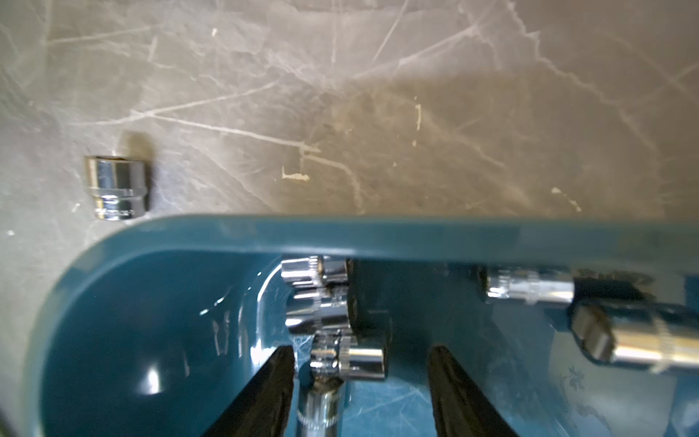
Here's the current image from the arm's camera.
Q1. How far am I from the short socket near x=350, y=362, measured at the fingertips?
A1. 0.5 cm.

